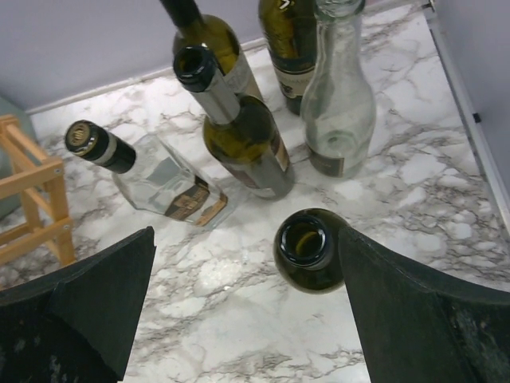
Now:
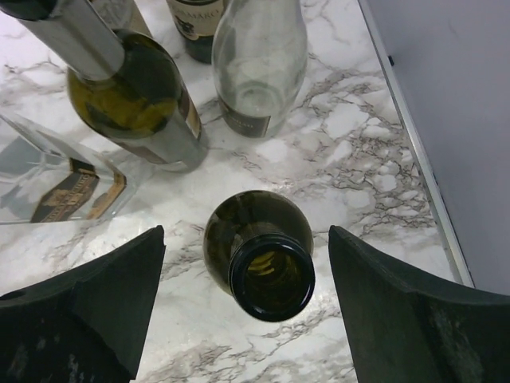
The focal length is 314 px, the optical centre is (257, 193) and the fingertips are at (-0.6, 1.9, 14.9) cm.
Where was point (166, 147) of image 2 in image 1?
[259, 175]
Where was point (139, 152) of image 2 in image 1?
[240, 176]
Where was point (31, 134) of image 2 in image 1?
[176, 156]
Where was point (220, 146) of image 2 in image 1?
[304, 182]
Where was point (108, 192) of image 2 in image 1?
[213, 206]
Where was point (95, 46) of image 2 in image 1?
[224, 104]
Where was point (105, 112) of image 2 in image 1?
[222, 145]
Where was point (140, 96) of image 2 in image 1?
[246, 136]
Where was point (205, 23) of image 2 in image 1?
[301, 86]
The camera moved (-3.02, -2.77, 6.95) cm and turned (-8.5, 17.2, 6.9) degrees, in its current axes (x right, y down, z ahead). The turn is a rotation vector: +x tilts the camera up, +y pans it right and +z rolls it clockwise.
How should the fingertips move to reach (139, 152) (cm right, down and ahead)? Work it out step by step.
Same point in image 1: (240, 176)
Lens distortion: small
Without the rotation = (240, 176) rotated by (8.5, -17.2, -6.9) degrees = (134, 134)
Shift in y = 134 - 152 = -18 px
Pixels from centre = 134 - 193 = -59 px
Depth = (focal length × move down - pixels from centre × move ahead) / shift = (314 × (-2.77) - (-59) × 6.95) / (-18) = (-869.78 - (-410.05)) / (-18) = -459.73 / (-18) = 25.5 cm
Right of the camera = (x - centre x) × depth / focal length = (139 - 257) × 25.5 / 314 = -9.6 cm
Down from the camera = (y - centre y) × depth / focal length = (152 - 193) × 25.5 / 314 = -3.3 cm
Offset = (right, down, depth) - fingertips = (-9.6, -3.3, 25.5) - (-0.6, 1.9, 14.9) = (-9.0, -5.2, 10.6) cm
If I closed now, would that point be between the fingertips? no
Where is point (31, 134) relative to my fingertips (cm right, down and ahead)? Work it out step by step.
Same point in image 1: (176, 156)
Lens distortion: small, but the parallax is too slight for a reliable depth
Estimated depth ≈ 20.2 cm
Right of the camera ≈ -14.8 cm
Down from the camera ≈ -3.9 cm
Offset = (right, down, depth) - fingertips = (-14.8, -3.9, 20.2) - (-0.6, 1.9, 14.9) = (-14.2, -5.8, 5.3) cm
If I closed now, would that point be between the fingertips? no
